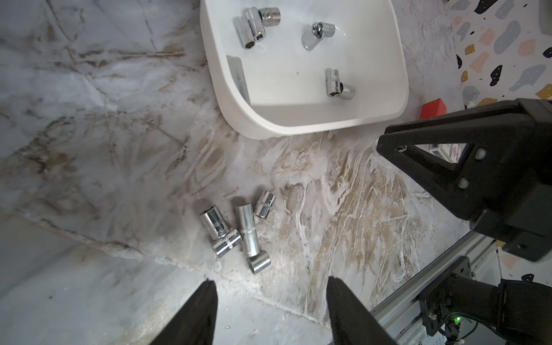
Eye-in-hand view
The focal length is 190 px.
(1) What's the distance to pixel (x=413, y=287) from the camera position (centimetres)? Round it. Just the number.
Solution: 33
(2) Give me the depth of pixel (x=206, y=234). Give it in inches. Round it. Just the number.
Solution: 7
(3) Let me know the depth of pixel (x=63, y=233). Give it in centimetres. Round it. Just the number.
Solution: 14
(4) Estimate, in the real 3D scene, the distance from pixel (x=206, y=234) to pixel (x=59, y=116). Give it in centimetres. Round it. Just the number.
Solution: 13
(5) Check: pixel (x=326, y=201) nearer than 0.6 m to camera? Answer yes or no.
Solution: yes
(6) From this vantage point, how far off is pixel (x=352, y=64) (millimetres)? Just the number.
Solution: 289
